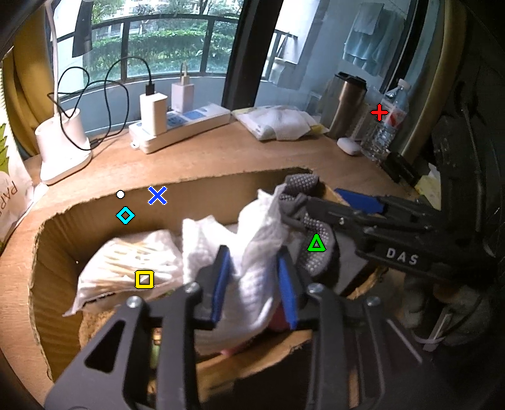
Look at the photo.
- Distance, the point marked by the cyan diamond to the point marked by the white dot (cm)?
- 2 cm.
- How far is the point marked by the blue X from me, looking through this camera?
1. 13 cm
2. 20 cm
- 1. 13 cm
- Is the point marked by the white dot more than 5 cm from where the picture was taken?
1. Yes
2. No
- 1. Yes
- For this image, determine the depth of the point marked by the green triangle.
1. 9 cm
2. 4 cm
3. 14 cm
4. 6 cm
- 3. 14 cm
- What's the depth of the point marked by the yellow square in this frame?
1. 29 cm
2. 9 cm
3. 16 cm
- 2. 9 cm
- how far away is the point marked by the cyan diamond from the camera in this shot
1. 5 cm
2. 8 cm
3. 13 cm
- 3. 13 cm
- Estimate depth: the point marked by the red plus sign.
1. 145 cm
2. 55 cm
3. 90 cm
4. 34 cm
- 4. 34 cm
